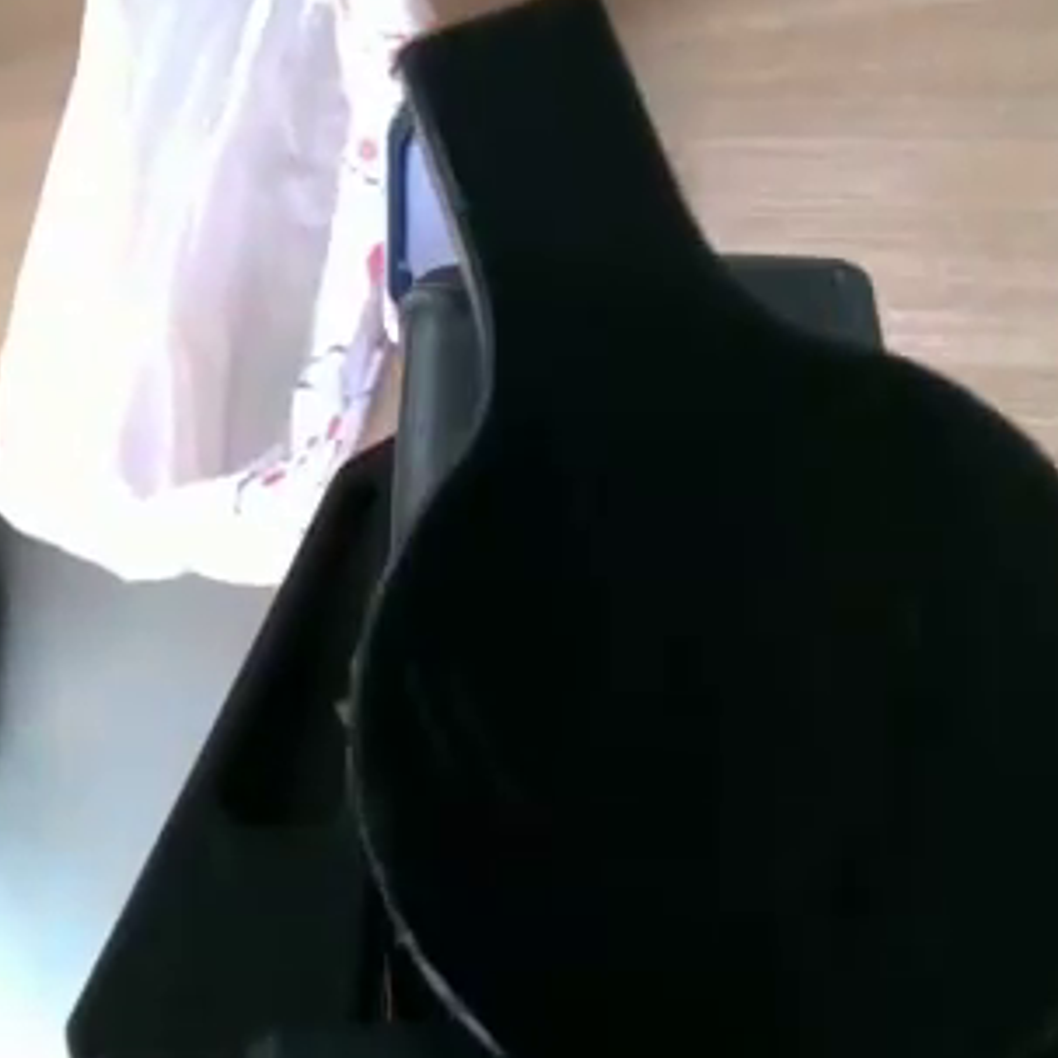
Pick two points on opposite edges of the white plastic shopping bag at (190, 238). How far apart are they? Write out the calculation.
True span ≈ 17.5 cm
Opposite edges: (38, 223), (382, 257)
Span in the image = √((382 - 38)² + (257 - 223)²) = 346 px
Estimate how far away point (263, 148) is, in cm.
66.8
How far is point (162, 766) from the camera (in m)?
1.83
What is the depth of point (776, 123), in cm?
48.3
